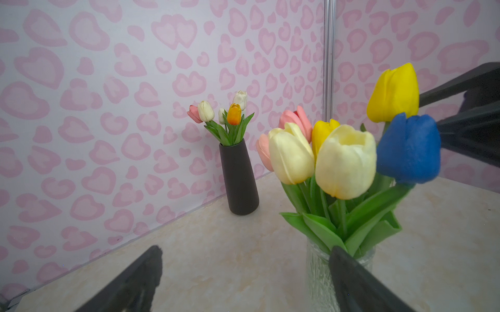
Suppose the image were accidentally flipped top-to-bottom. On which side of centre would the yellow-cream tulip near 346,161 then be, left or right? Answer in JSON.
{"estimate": "right"}

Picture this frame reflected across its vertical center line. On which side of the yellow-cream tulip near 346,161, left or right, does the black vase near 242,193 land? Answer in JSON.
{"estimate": "right"}

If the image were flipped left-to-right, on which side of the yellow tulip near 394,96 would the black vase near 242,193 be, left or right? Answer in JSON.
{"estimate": "right"}

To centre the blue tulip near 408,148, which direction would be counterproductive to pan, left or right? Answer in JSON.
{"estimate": "left"}

